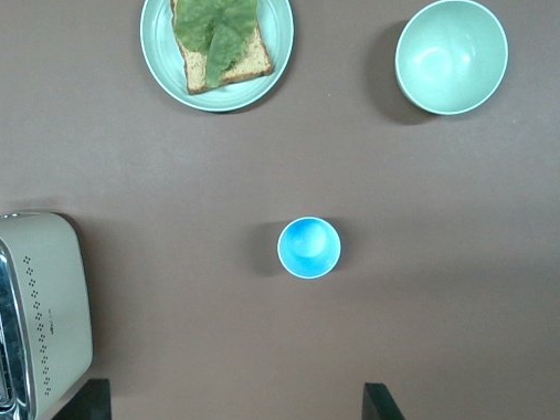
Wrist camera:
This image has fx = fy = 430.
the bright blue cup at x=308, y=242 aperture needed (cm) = 8.2
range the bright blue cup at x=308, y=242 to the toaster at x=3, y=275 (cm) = 37.0
